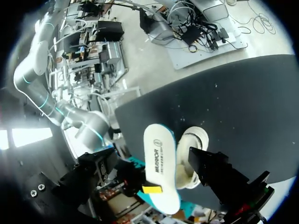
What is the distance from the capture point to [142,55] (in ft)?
4.156

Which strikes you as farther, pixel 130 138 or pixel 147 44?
pixel 147 44

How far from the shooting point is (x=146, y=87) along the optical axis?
143.6 cm

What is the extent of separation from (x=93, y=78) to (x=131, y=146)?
10.392 feet

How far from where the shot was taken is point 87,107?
2410mm

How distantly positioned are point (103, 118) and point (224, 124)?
0.383 meters

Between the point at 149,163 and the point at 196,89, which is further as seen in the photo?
the point at 196,89

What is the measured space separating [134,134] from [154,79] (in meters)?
0.924

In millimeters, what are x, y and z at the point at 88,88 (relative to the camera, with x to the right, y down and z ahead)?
(-2597, -1080, 3177)

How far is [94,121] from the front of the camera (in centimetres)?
30.6

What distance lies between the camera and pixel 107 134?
1.253 meters

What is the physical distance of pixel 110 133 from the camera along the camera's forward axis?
1.225m

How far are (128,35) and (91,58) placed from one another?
0.896m

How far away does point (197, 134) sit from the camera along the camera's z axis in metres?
0.227

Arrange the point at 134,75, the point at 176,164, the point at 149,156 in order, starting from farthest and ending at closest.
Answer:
the point at 134,75 → the point at 149,156 → the point at 176,164

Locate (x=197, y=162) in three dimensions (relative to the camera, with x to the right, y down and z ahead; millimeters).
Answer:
(42, 45, 82)

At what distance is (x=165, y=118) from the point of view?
0.339 m

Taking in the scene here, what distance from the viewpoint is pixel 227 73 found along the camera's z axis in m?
0.153

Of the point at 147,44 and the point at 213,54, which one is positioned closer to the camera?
the point at 213,54

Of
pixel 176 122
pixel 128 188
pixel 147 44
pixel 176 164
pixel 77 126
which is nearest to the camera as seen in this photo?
pixel 176 164

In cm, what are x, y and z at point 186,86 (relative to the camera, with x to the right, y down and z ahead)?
(8.6, -7.5, 24.2)

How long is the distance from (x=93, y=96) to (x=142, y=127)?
119.3cm

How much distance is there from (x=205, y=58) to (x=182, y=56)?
23.9cm
